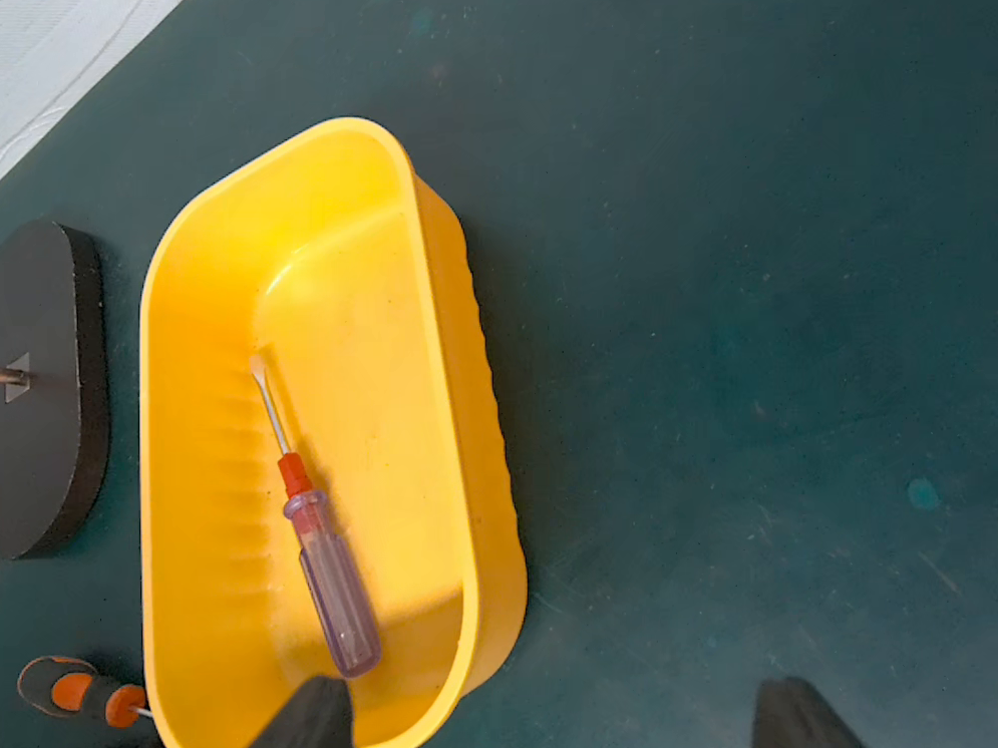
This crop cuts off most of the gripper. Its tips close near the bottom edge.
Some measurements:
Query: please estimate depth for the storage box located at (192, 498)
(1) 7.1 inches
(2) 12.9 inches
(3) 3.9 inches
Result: (2) 12.9 inches
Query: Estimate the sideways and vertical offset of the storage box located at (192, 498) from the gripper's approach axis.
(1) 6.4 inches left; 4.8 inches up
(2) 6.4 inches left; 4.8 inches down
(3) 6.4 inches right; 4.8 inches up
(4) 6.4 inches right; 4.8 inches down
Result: (2) 6.4 inches left; 4.8 inches down
